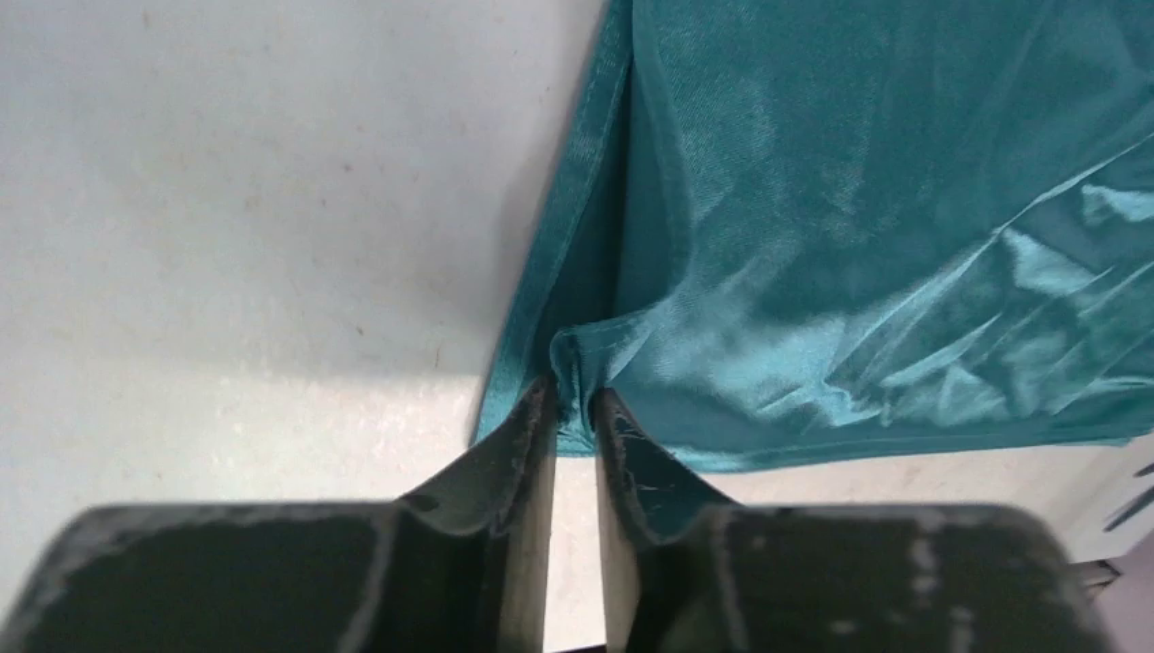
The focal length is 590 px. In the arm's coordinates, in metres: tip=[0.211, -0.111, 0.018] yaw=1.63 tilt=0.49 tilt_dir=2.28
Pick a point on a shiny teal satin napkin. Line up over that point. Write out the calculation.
Shiny teal satin napkin: pixel (838, 265)
Spot straight below the gripper: (561, 379)
Offset right in the picture ≈ 0.092 m
Offset up in the picture ≈ 0.014 m
Picture right, in the arm's axes = (cos(yaw), sin(yaw)) = (cos(1.63), sin(1.63)) = (-0.059, 0.998)
Picture up, in the arm's axes = (-sin(yaw), cos(yaw)) = (-0.998, -0.059)
Move = offset right × picture right + offset up × picture up = 0.092 × (-0.059, 0.998) + 0.014 × (-0.998, -0.059) = (-0.019, 0.091) m
Goal = tip + move = (0.211, -0.111) + (-0.019, 0.091) = (0.192, -0.020) m
Distance to move = √((-0.019)² + 0.091²) = 0.093 m
Lined up before the move (within 0.02 m)? 0.093 ≥ 0.02, so no
